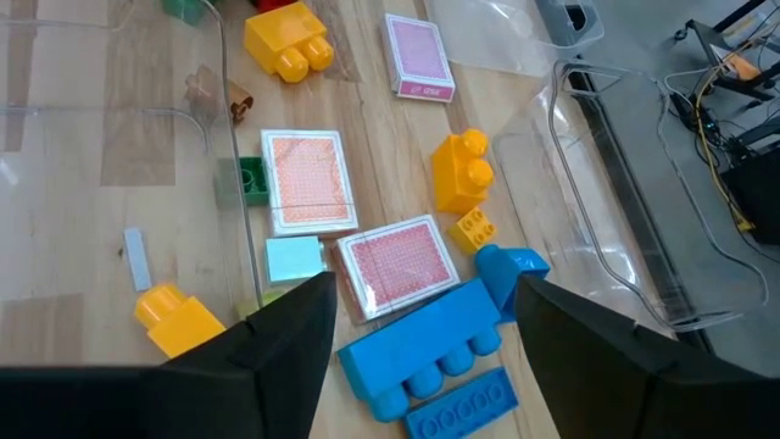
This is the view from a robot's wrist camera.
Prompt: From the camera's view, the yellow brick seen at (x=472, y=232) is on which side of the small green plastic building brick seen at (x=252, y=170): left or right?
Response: Right

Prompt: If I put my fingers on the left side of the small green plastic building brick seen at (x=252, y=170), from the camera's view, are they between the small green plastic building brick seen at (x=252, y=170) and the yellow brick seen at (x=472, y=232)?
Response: No

